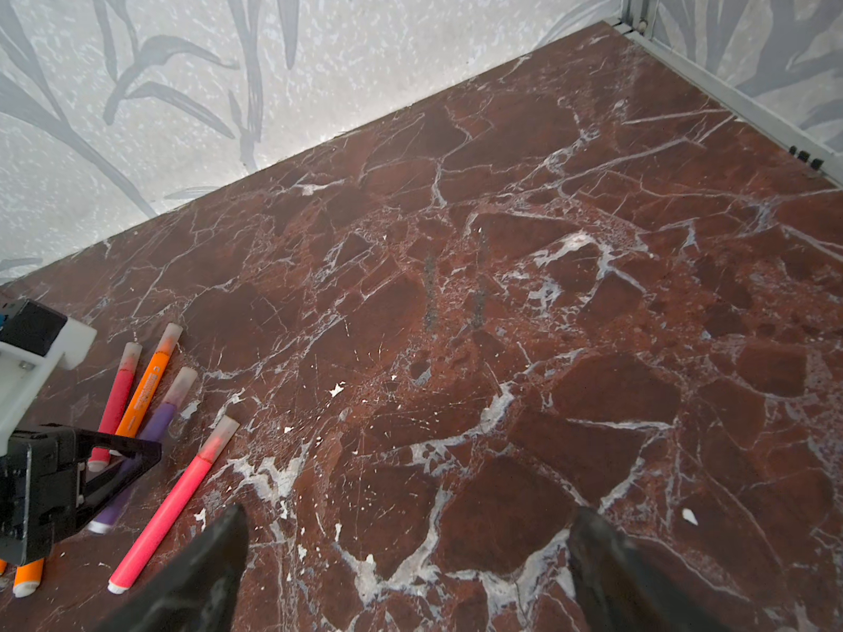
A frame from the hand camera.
In the camera image, if the gripper moves a little to the left, is it moving away from or toward the pale pinkish translucent cap near (180,387)? -> Toward.
Measured horizontally, which side edge of the photo is a shorter distance from the red-pink pen near (124,578): left or right? -> Left.
Would taping a card over the left half of the image leave the orange pen near (130,422) mostly uncovered? -> No.
